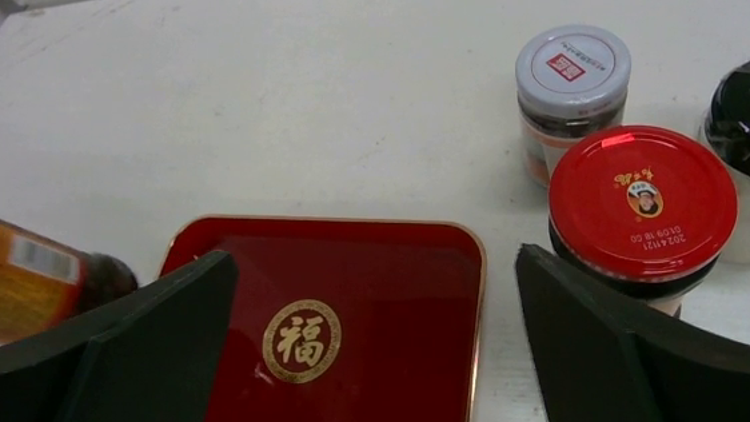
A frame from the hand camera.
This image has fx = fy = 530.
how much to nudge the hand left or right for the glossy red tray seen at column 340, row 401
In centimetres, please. Looks like 2.6 centimetres to the left.
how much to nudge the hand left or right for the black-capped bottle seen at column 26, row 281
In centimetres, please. Looks like 16.3 centimetres to the left.
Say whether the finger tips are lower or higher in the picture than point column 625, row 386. The finger tips are higher in the picture.
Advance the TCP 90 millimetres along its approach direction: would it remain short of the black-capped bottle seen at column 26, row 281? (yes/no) No.
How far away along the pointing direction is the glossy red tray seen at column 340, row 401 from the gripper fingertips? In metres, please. About 0.026 metres, forward only.
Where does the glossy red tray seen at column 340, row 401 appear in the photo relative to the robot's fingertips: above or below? In the photo, the glossy red tray seen at column 340, row 401 is below the robot's fingertips.
